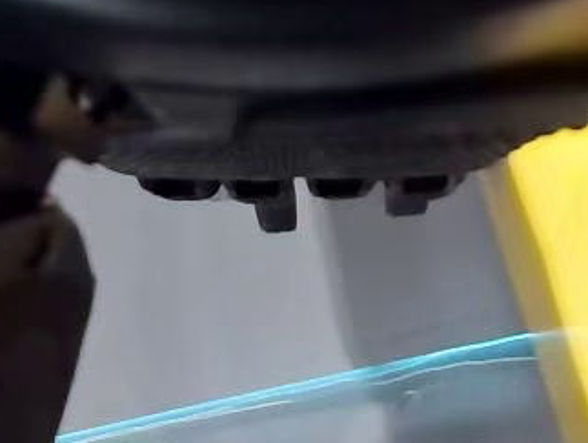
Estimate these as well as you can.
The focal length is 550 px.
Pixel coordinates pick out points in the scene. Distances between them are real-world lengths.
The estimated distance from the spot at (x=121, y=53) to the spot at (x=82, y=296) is 32 mm.
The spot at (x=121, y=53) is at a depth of 51 mm.
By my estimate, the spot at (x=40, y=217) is 60 mm from the camera.
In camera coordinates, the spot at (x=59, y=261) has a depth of 64 mm.
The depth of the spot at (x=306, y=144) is 65 mm.
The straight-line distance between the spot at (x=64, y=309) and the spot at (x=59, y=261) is 6 mm.
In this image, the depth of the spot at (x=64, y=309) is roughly 65 mm.
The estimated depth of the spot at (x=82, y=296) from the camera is 69 mm.
